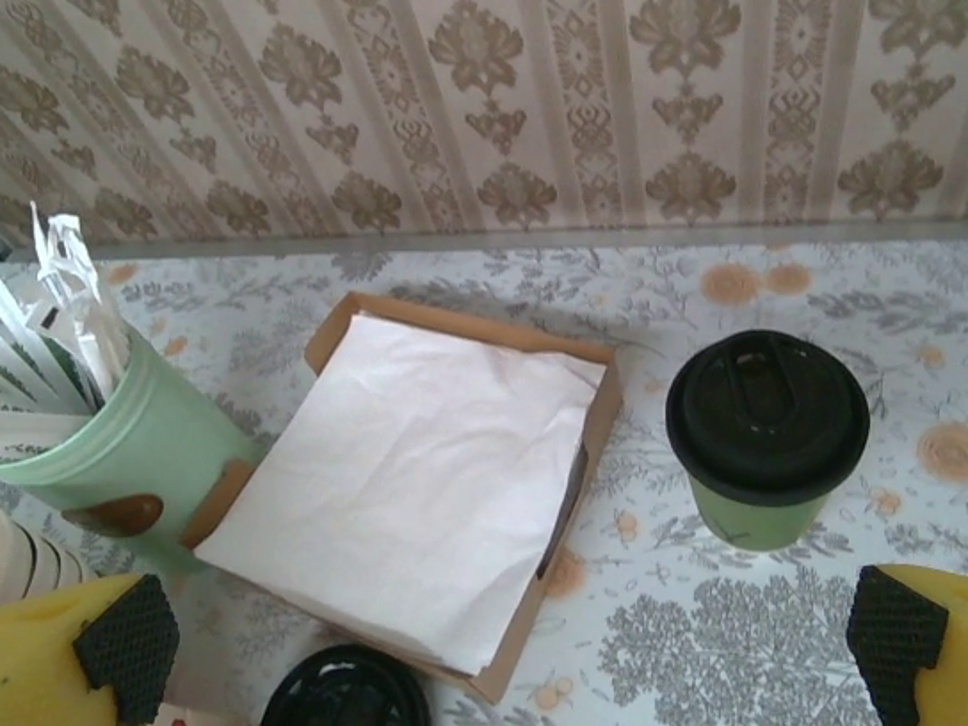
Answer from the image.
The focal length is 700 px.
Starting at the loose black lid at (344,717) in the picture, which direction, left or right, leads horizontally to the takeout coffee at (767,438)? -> right
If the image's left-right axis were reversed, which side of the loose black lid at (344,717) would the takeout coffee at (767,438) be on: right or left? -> left
